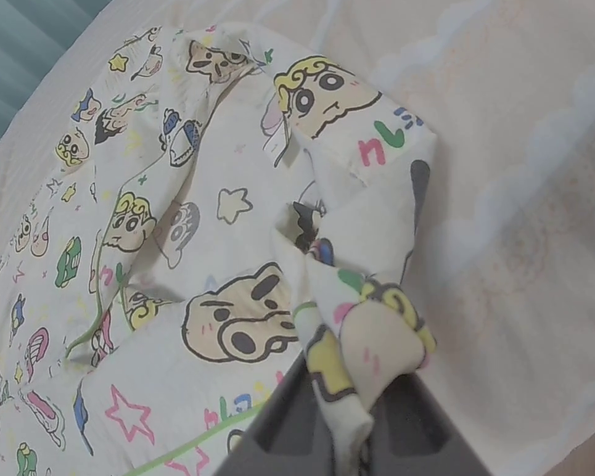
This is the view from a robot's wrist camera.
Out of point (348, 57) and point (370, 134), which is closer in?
point (370, 134)
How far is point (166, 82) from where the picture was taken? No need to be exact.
9in
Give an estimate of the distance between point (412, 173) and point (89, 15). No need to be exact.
66in
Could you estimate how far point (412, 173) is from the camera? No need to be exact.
4in
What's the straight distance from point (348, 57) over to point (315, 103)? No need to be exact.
3in
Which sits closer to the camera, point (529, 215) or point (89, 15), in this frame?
point (529, 215)
